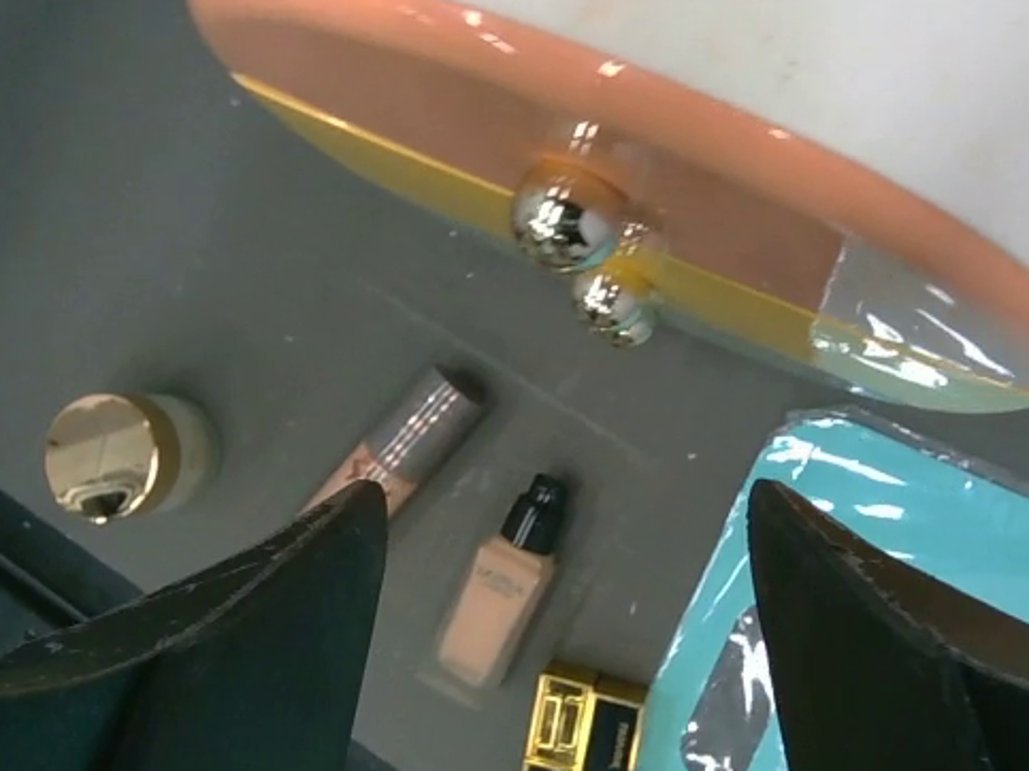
Judging from the image, the black cap at <531, 527> is about 3.2 cm long.
The real-world width of the black cap at <531, 527> is close to 2.2 cm.
The z-distance from the camera to the black cap at <531, 527> is 35.1 cm.
